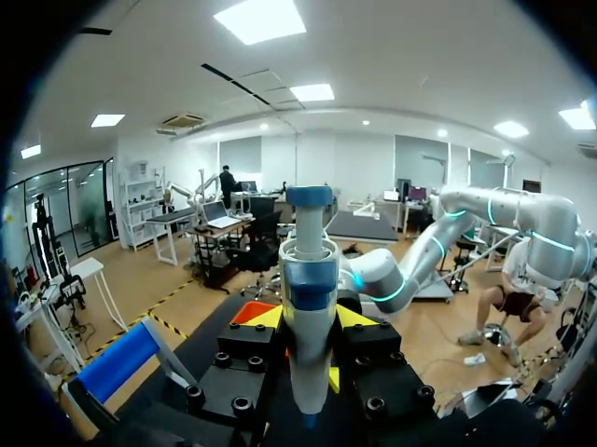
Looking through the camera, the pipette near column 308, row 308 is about 10 centimeters away.
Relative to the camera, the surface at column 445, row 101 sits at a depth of 197 centimeters.
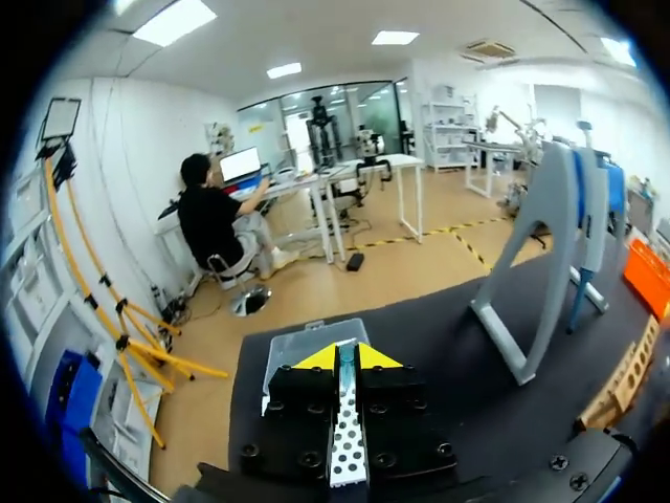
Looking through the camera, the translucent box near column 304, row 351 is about 30 centimeters away.
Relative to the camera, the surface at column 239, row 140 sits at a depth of 425 centimeters.
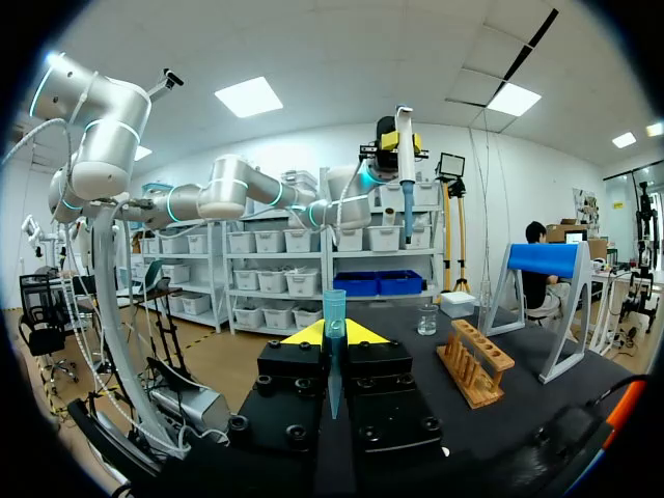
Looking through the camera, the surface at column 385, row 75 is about 165 centimeters away.
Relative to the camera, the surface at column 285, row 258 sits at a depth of 263 centimeters.
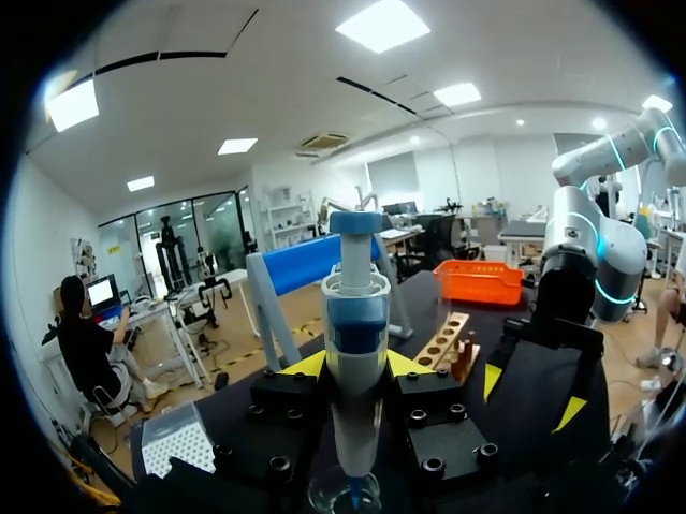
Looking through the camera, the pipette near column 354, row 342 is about 10 centimeters away.
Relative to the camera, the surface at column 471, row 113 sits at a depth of 279 centimeters.
